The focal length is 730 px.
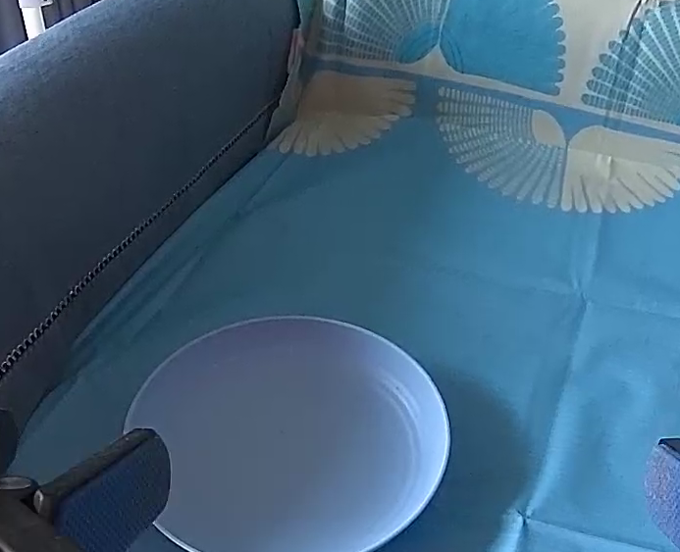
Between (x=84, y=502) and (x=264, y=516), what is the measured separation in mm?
325

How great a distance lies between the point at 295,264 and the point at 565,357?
0.749 ft

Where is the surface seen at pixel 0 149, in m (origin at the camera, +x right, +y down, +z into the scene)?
(-0.238, -0.087, 0.470)

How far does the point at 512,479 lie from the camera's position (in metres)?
0.43

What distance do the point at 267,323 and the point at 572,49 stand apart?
17.17 inches

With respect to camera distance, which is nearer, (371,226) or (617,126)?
(371,226)

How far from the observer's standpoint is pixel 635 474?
42.5 cm

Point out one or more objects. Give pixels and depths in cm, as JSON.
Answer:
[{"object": "plate", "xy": [288, 445], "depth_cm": 44.9}, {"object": "sofa cloth", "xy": [514, 278], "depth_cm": 57.8}]

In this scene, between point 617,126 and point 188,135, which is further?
point 617,126

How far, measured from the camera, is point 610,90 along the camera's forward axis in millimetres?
708

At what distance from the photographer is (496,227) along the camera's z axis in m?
0.63

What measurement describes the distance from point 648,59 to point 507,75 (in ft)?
0.49

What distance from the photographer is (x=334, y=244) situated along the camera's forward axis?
61.8cm

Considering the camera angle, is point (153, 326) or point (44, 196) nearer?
point (44, 196)

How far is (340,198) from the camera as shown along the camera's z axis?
670 mm

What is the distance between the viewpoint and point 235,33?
69.5cm

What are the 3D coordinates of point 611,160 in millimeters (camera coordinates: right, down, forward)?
(271, -117, 696)

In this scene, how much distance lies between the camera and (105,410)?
1.550 ft
